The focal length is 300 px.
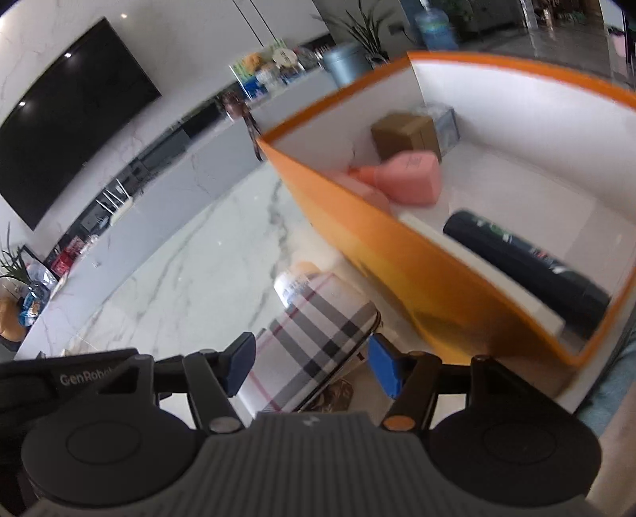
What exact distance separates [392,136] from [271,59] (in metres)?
1.696

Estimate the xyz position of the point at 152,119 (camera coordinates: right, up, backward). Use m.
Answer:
(-0.957, 0.878, -1.422)

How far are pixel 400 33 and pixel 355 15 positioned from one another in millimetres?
503

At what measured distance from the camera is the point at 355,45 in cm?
131.4

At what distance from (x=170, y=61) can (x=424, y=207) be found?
5.876ft

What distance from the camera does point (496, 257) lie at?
0.171 meters

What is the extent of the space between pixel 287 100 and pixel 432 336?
1.703m

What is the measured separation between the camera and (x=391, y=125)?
0.947 feet

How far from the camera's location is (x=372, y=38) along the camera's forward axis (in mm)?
1529

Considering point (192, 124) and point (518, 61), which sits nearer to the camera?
point (518, 61)

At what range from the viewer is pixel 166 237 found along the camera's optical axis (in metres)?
1.596

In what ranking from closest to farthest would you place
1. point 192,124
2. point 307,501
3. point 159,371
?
point 307,501 → point 159,371 → point 192,124

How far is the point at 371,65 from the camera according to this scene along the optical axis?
4.647ft

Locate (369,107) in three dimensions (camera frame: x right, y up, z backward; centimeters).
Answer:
(6.3, 17.8, -29.5)

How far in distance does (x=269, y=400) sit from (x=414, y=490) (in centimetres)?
14.9

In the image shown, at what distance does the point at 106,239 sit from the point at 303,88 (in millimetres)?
1445

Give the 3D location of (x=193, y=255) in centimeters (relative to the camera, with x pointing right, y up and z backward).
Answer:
(-18.2, 1.8, -42.8)

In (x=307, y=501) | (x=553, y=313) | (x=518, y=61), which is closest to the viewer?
(x=307, y=501)

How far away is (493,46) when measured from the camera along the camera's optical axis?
1.554 meters

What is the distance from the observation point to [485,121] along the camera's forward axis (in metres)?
0.258

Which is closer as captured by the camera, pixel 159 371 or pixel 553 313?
pixel 159 371

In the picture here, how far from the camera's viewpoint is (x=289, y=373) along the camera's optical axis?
0.575 ft

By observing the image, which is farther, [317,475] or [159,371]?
[159,371]
